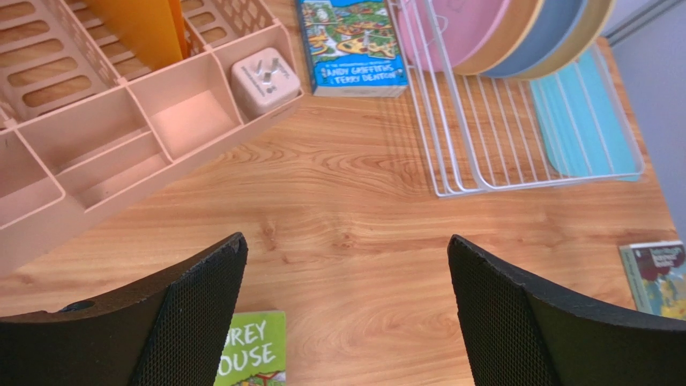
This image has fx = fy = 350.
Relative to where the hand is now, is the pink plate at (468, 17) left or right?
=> Right
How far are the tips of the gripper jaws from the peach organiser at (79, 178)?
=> About 27.3 cm
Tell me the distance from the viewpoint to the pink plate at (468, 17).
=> About 44.1 cm
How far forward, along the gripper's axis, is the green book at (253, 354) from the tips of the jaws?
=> About 1.0 cm
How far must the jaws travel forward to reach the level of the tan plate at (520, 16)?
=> About 34.2 cm
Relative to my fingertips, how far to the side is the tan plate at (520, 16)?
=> 20.1 cm to the right
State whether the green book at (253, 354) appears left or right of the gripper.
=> Left
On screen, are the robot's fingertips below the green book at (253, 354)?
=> No
